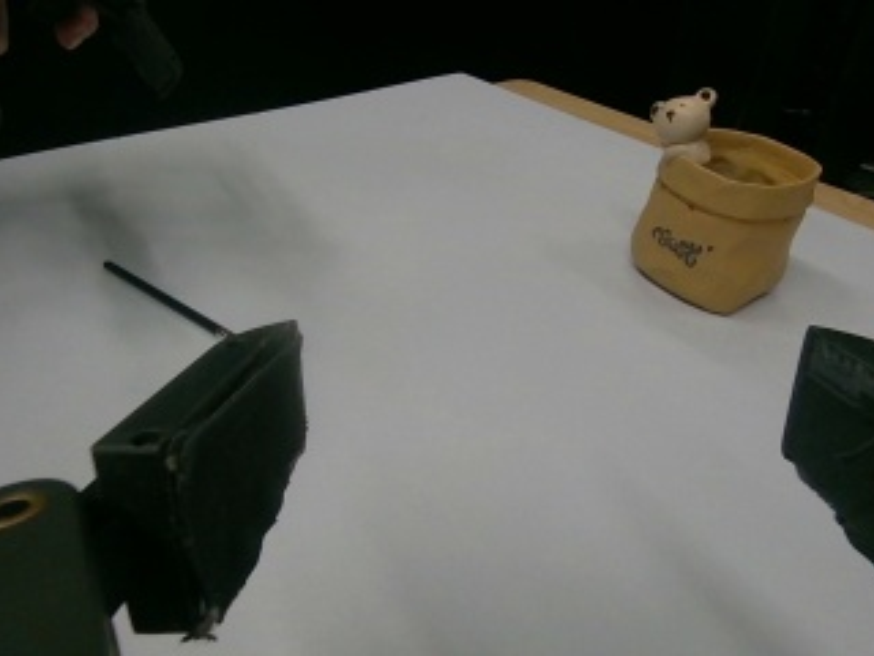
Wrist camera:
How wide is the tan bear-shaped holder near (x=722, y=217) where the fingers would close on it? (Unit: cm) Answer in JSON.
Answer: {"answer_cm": 7.5}
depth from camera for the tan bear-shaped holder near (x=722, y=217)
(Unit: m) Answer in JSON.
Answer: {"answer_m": 0.292}
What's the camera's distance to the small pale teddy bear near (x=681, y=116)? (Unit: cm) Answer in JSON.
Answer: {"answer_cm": 29.4}
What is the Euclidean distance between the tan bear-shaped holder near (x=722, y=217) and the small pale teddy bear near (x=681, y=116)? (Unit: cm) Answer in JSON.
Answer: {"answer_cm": 5.4}
